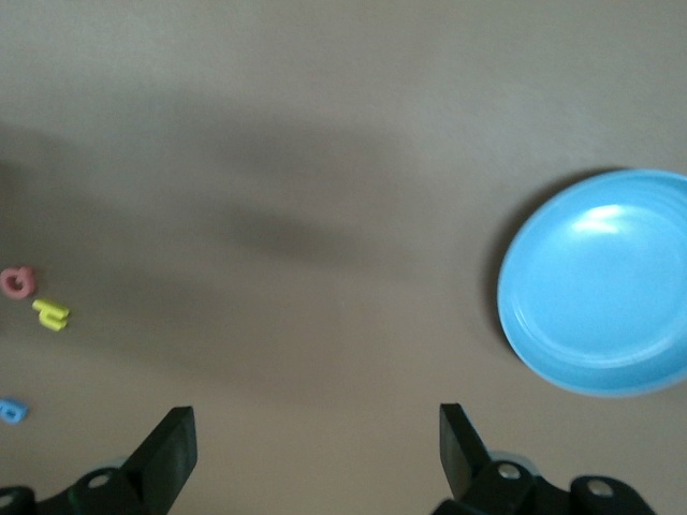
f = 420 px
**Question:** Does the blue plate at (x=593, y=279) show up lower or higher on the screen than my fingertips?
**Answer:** Higher

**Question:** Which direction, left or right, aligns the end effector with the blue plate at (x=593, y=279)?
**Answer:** Right

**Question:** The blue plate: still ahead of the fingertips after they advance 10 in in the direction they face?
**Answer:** No

